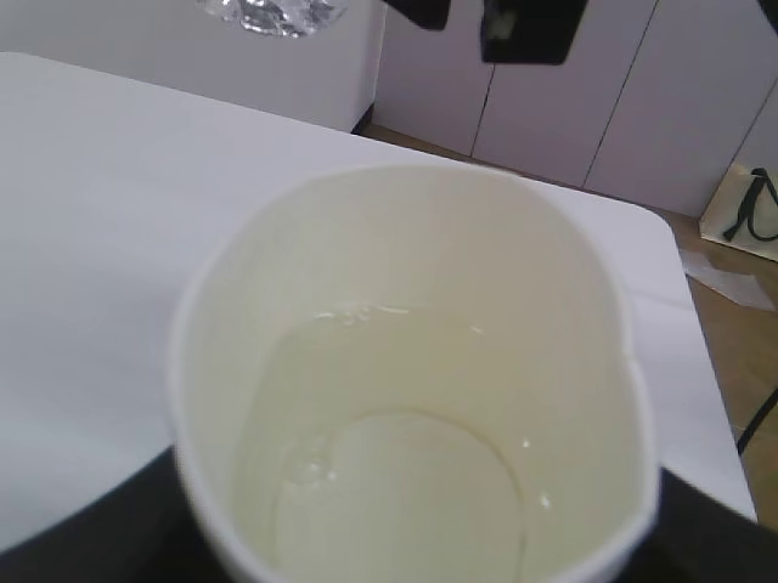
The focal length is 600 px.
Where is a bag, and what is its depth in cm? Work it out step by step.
Position in the image: (738, 219)
Edges: (736, 246), (761, 167)
Apparent span = sqrt((761 - 736)**2 + (246 - 167)**2) = 83 px
Real span ~ 26.5 cm
Distance = focal length * real span / apparent span = 600 * 26.5 / 83 = 191.6 cm
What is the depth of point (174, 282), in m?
0.33
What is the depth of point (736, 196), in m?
1.97
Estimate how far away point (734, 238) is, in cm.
201.5
